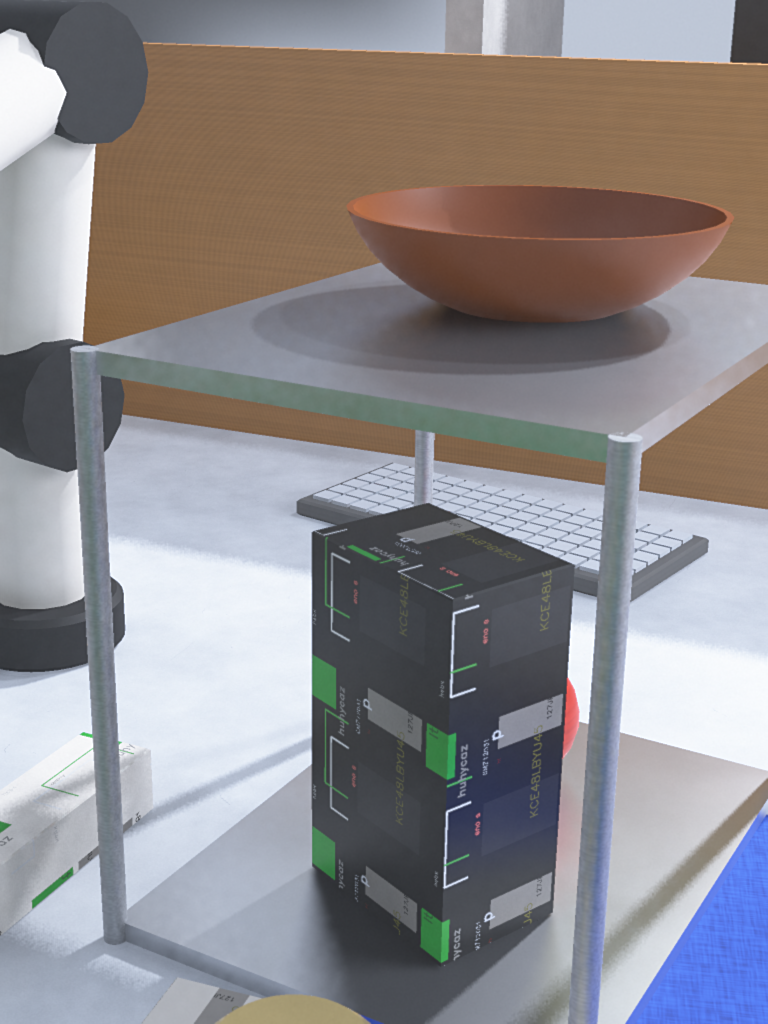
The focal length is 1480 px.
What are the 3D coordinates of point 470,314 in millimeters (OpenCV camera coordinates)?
(38, -86, 647)

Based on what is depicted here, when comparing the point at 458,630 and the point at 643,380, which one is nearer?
the point at 643,380

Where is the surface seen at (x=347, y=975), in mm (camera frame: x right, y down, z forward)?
(-15, 197, 628)

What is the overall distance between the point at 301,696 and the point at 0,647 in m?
0.190

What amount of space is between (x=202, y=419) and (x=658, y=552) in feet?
1.736

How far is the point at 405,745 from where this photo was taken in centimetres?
62.2

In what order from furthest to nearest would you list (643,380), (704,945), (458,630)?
(704,945), (458,630), (643,380)

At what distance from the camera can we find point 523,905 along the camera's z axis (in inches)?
25.88

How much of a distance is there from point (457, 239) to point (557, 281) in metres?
0.044

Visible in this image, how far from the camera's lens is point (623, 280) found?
1.963ft

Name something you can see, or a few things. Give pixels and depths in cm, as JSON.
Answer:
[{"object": "bowl", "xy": [538, 264], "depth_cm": 58.5}]

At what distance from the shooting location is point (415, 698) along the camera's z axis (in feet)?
2.000

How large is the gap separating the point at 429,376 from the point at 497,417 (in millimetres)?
57

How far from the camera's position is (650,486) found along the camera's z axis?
4.170ft

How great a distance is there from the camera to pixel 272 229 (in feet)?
4.415

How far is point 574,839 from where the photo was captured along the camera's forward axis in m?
0.732

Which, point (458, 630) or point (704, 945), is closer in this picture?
point (458, 630)

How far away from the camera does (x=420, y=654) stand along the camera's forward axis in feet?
1.972
